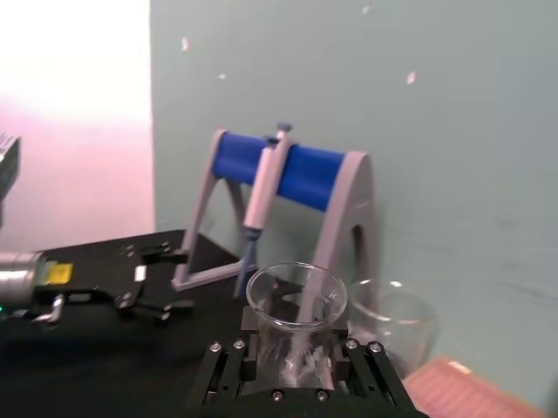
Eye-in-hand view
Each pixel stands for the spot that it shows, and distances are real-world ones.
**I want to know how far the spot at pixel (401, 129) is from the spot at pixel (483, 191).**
11.8 centimetres

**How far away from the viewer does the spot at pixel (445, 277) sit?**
39.4 centimetres

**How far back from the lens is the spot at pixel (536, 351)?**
33.2 centimetres

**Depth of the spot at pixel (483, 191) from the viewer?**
35.2 centimetres

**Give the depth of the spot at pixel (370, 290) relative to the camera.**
42.1 centimetres

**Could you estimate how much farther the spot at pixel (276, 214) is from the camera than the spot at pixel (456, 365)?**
25.2 centimetres

